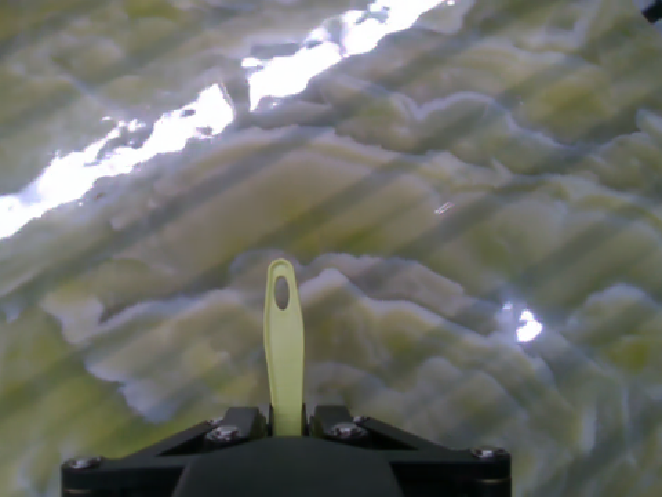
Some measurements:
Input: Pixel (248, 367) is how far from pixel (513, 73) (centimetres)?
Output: 20.0 centimetres
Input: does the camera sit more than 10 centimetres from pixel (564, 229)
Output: yep
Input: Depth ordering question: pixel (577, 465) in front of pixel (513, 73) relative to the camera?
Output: yep
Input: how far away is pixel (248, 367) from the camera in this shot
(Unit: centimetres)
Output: 28.3 centimetres
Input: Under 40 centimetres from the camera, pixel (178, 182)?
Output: yep
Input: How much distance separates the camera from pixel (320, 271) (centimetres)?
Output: 29.6 centimetres
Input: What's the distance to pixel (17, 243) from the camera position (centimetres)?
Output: 28.8 centimetres
